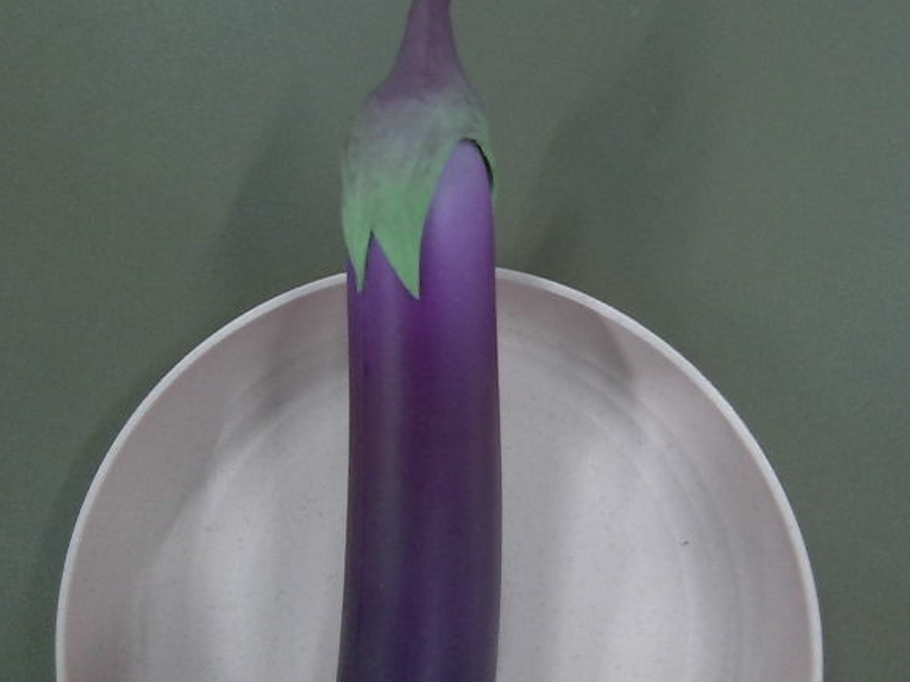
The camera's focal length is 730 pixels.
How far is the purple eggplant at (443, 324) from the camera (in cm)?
16.9
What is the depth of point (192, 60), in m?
0.238
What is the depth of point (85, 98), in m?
0.240
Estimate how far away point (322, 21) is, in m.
0.237
